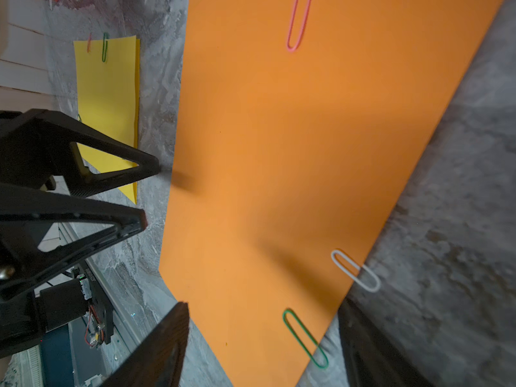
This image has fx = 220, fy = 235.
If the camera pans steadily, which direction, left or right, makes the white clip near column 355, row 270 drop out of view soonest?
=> left
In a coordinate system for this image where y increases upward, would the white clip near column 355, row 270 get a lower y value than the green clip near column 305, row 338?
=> no
